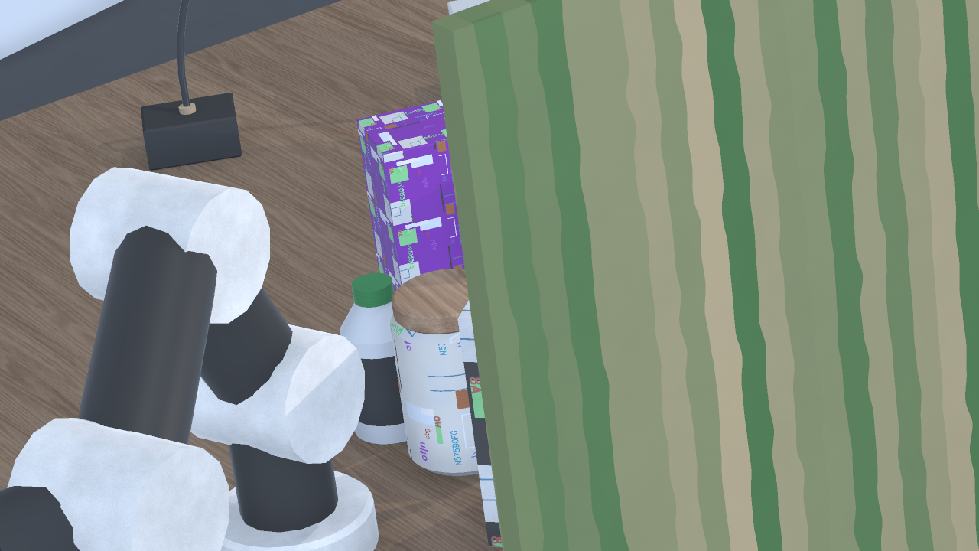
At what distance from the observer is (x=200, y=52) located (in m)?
3.440

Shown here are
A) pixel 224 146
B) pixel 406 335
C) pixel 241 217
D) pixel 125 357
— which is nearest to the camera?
pixel 125 357

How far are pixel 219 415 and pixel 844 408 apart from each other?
54.2 cm

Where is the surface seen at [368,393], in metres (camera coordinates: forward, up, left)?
(2.693, -0.086, 0.088)

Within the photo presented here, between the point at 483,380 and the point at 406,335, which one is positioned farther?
the point at 406,335

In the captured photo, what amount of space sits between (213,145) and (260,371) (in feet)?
2.498

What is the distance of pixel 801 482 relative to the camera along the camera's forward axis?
2.121 meters

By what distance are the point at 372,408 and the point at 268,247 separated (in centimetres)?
30.5

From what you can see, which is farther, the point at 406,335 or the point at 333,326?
the point at 333,326

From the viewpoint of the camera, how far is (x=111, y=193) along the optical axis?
2.399 meters

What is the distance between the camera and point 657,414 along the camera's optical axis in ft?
6.702

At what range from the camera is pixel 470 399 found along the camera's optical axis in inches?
98.61

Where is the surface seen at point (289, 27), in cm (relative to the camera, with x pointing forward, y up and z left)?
(347.1, 23.3, 18.8)

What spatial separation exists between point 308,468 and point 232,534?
0.073 metres

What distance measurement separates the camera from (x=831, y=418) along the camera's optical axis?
2119mm

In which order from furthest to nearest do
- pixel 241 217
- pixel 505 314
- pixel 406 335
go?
pixel 406 335 > pixel 241 217 > pixel 505 314

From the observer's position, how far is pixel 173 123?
319.7 cm

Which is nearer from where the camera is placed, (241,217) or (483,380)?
(483,380)

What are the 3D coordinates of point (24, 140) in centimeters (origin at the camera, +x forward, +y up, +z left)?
(330.1, 12.0, 41.5)

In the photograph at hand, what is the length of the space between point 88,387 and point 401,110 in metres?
0.588

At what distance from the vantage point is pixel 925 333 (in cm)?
214.0

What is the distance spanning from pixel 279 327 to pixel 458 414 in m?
0.202

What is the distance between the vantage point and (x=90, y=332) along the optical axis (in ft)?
9.627
